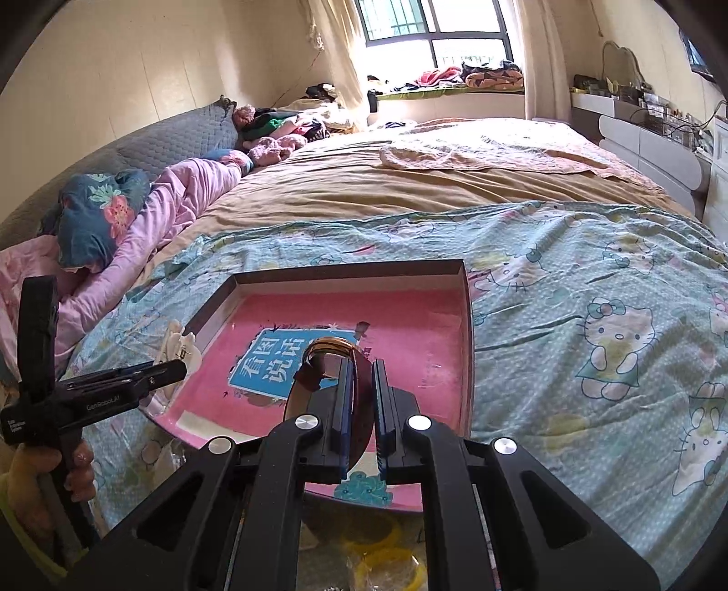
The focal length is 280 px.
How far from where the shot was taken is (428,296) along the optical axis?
0.932 ft

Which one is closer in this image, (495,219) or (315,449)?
(315,449)

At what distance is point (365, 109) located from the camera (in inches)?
80.91

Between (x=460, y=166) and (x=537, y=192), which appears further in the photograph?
(x=460, y=166)

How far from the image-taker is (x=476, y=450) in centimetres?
6.5

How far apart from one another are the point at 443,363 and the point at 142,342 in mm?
455

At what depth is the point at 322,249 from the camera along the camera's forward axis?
0.430 m

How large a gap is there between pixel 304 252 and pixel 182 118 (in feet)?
6.159

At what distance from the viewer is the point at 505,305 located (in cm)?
24.4

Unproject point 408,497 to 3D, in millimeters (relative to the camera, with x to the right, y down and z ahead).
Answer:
(30, 126, 143)

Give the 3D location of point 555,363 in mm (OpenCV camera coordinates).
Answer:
(153, 51, 178)

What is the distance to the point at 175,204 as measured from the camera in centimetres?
78.4

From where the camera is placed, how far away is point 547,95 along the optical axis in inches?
59.83

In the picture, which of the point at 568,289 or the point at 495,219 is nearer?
the point at 568,289

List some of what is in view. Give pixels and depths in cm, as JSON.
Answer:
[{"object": "brown leather wristwatch", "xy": [332, 359], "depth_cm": 14.0}, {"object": "clip", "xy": [180, 348], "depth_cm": 20.8}]

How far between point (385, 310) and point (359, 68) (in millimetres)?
2674

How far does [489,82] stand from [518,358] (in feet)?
8.974

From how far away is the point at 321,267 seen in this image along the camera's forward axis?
316mm
